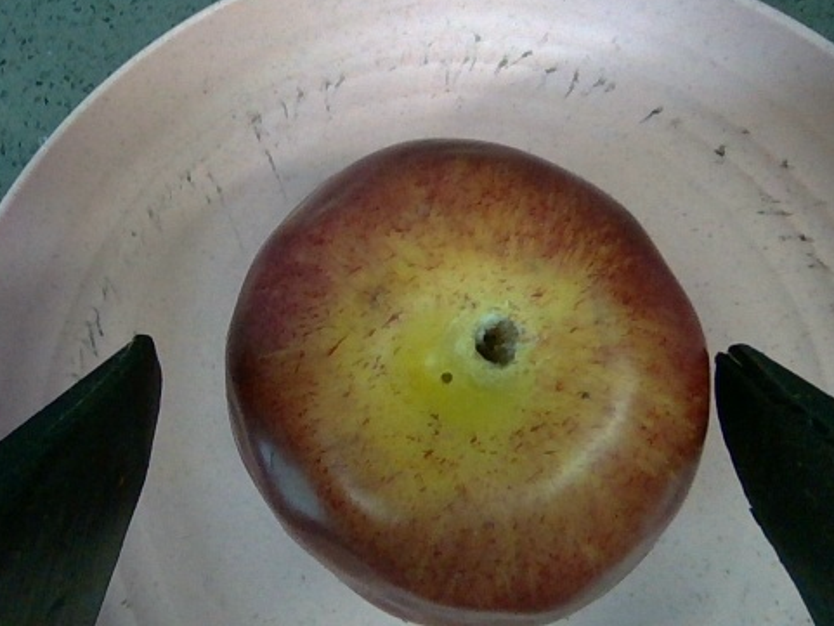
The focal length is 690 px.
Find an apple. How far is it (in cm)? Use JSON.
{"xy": [467, 358], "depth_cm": 8.7}
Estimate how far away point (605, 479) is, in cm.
8.1
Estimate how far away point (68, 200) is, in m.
0.17
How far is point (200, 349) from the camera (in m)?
0.17
